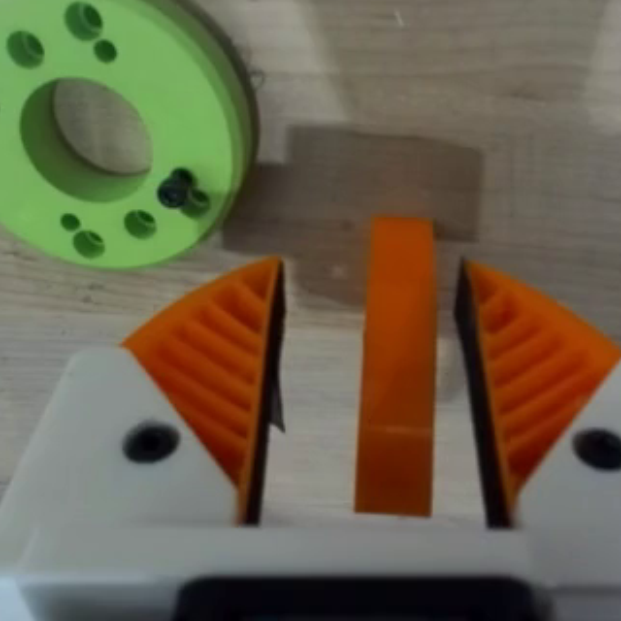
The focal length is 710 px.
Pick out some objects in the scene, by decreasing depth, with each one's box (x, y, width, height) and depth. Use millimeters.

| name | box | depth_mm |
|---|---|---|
| black screw | [157, 169, 43, 41] | 201 |
| orange rectangular block | [355, 217, 82, 299] | 171 |
| black screw | [122, 421, 58, 43] | 96 |

